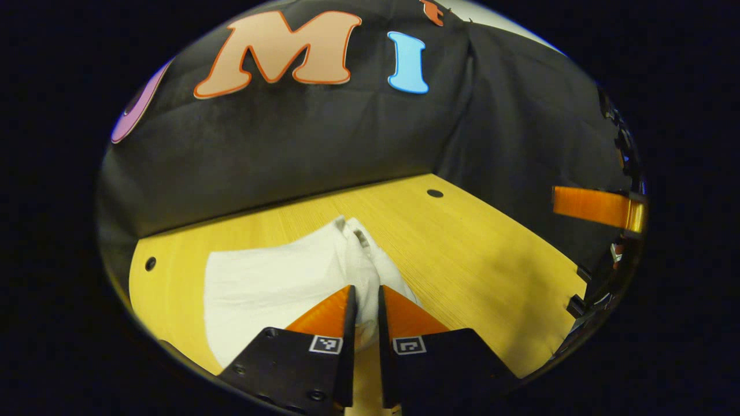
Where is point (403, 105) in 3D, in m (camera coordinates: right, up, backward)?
(0.096, 0.339, -0.436)

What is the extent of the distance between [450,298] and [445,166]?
548 mm

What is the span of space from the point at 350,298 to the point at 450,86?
703mm

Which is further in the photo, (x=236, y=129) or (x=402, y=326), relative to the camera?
(x=236, y=129)

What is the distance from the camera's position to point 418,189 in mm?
549

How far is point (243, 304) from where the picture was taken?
0.481 feet

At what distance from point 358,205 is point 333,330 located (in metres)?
0.412

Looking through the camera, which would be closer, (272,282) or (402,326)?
(402,326)

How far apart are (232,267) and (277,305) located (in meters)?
0.109

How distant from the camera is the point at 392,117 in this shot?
0.444 m

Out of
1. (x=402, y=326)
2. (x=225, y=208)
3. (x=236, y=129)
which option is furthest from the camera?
(x=225, y=208)

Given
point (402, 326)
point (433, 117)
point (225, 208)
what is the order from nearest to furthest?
point (402, 326) → point (225, 208) → point (433, 117)

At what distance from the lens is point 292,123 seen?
33.5 cm

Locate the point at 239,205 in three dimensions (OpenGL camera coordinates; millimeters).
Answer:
(-335, 17, -389)

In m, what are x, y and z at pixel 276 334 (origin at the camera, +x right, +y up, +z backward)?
(-0.041, -0.061, -0.056)

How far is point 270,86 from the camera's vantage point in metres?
0.248

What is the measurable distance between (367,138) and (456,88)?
16.25 inches

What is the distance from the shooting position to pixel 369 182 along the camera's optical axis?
561 mm

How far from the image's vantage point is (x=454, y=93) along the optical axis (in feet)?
1.545

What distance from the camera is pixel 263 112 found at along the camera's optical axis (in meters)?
0.282

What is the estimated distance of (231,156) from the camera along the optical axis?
0.995 ft

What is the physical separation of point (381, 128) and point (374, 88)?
0.432 feet
